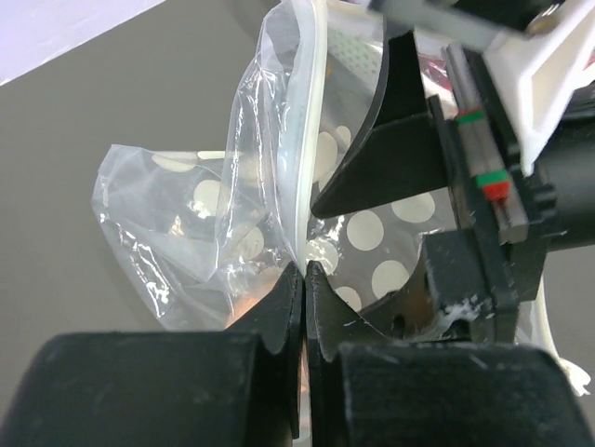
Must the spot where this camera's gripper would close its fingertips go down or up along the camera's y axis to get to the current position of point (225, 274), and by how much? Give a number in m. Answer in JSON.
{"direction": "down", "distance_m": 0.022}

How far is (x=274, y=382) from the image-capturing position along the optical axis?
0.155ft

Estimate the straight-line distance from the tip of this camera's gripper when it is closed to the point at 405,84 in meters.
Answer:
0.09

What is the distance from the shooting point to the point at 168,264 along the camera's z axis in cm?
30.5

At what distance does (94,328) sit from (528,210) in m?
0.32

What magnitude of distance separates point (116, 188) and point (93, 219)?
35 millimetres

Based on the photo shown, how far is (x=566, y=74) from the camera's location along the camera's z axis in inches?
3.53

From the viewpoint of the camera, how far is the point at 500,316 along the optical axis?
85 mm

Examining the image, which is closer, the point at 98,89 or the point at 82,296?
the point at 82,296

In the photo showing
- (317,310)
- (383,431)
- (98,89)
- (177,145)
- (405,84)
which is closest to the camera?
(383,431)

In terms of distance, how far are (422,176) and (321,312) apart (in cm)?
13.1

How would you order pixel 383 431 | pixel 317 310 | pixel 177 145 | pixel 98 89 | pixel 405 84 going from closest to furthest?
pixel 383 431 < pixel 317 310 < pixel 405 84 < pixel 177 145 < pixel 98 89

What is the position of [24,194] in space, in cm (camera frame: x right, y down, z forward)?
(-26.9, -2.9, 34.7)

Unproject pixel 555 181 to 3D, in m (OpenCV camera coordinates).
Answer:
(0.079, -0.013, 0.112)

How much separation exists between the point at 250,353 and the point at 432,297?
0.07 meters

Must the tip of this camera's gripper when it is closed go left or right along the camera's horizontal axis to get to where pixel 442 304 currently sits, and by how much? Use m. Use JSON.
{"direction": "right", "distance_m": 0.032}

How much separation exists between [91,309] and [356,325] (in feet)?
0.96

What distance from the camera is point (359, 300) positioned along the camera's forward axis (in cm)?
29.1

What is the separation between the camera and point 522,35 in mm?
83

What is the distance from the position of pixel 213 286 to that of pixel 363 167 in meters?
0.17

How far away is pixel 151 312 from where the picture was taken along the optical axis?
0.30 meters

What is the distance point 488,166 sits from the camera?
10.1 centimetres

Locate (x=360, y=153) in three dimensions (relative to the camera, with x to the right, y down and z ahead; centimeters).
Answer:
(3.0, -3.7, 18.8)

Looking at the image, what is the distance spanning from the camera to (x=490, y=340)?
96 mm

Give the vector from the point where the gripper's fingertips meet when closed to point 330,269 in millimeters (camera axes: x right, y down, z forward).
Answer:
(22, 18, 150)

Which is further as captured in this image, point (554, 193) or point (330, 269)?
point (330, 269)
